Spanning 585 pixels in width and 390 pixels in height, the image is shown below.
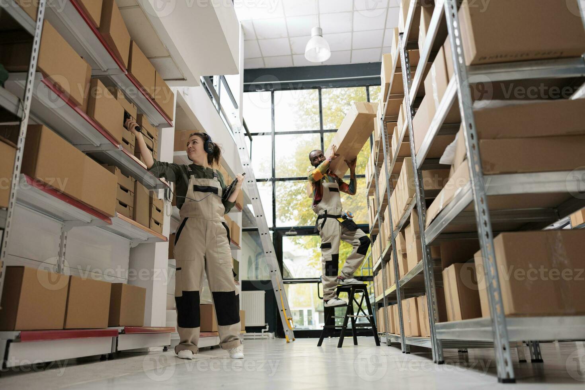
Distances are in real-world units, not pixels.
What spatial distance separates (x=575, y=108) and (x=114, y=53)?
88.8 inches

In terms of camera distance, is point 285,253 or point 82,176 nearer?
point 82,176

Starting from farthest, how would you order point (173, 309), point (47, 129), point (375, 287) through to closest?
point (375, 287) → point (173, 309) → point (47, 129)

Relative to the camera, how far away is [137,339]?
9.07ft

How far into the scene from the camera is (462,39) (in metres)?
1.47

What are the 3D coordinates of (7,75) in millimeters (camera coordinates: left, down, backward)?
(1126, -474, -1657)

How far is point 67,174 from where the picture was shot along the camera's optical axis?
188 cm

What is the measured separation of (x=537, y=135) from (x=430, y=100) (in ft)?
1.97

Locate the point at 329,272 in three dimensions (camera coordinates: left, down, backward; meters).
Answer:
(-0.34, 0.72, -3.91)

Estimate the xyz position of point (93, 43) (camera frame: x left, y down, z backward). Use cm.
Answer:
(111, -84, -234)

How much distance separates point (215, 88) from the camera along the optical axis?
19.5ft

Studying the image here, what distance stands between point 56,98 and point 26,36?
0.90 ft

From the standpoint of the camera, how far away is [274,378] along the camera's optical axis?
152 cm

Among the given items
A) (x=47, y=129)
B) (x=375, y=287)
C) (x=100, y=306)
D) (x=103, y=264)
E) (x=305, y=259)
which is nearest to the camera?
(x=47, y=129)

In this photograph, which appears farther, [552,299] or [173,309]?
[173,309]

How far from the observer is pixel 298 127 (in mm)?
8172

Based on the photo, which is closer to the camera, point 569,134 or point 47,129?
point 569,134

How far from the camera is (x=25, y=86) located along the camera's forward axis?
1.60m

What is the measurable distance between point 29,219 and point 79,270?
1.87 ft

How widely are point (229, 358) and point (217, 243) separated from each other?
705mm

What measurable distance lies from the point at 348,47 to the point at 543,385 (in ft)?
24.3

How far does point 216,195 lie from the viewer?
267cm

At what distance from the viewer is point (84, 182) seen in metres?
2.02
